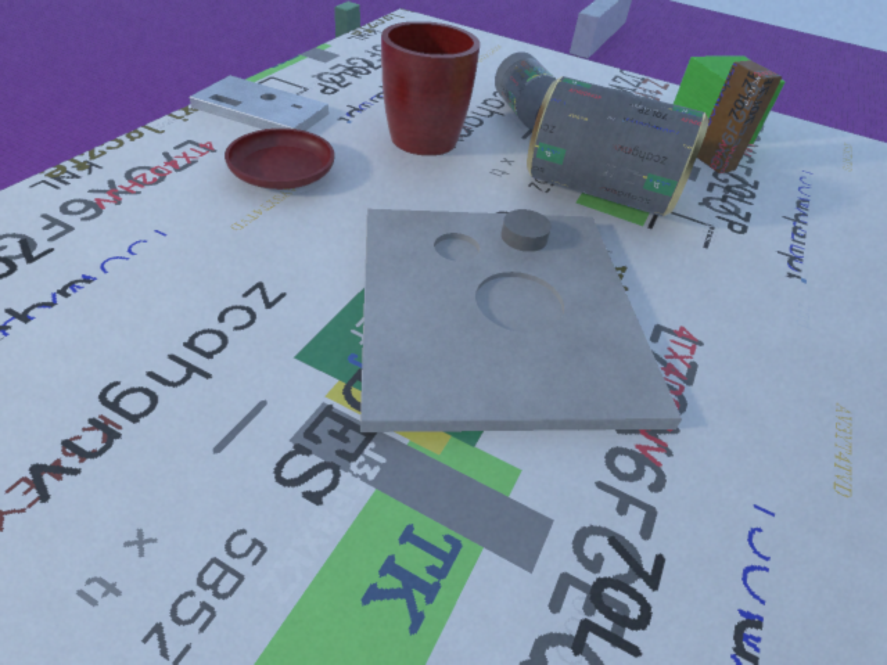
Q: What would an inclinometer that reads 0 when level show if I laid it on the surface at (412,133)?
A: 79 deg
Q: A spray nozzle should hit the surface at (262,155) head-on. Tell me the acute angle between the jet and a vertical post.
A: 1 deg
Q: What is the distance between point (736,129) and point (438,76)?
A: 24 centimeters
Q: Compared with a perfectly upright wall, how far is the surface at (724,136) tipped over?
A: 0 deg
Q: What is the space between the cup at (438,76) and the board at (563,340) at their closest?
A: 9 centimeters
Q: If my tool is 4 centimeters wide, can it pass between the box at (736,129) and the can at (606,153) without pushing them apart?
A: yes
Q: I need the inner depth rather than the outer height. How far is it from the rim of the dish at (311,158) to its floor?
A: 1 centimeter
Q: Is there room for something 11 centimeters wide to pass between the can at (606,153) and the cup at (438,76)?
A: no
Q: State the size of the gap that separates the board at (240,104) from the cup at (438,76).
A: 6 centimeters
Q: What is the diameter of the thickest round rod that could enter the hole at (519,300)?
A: 5 centimeters
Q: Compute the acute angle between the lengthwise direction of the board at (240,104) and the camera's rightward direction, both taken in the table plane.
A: 23 deg
